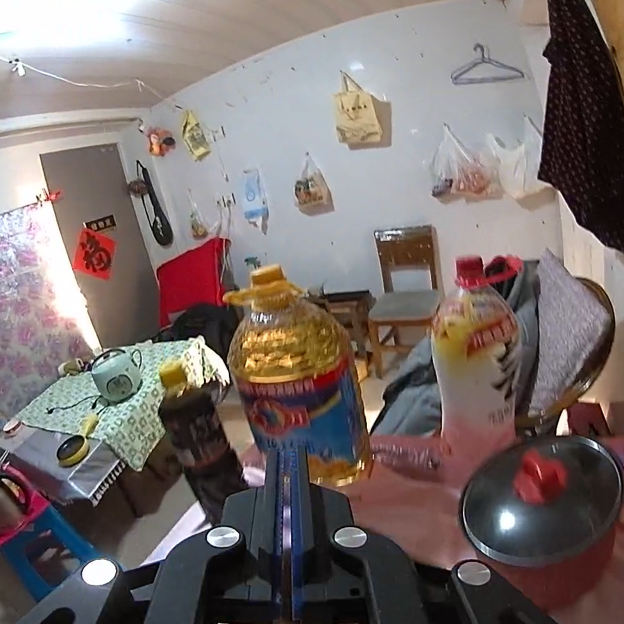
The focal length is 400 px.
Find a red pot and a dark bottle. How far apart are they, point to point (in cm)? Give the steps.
Red pot: pixel (542, 505), depth ≈ 27.6 cm
Dark bottle: pixel (189, 415), depth ≈ 46.4 cm
Gap across the image ≈ 34.7 cm
Depth gap = 46.4 − 27.6 = 18.8 cm
Straight-line distance = √(gap across the image² + depth gap²) = √(34.7² + 18.8²) = 39.5 cm
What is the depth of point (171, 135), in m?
2.555
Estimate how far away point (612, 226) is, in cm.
74.6
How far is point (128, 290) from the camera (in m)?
2.876
